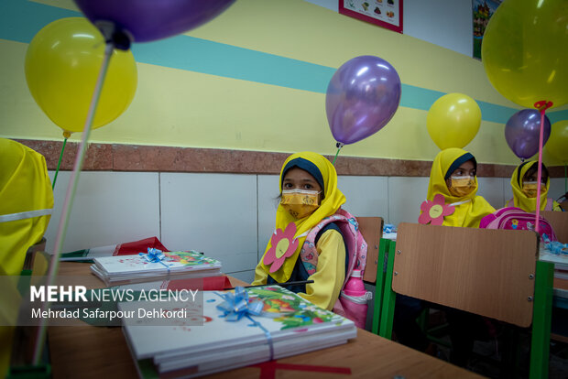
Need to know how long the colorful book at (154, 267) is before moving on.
27cm

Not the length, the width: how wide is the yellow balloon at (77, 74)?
27cm

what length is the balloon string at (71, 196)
36cm

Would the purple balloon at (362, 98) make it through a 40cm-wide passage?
yes

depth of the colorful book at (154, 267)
84cm

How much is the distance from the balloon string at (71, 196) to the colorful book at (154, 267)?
42cm

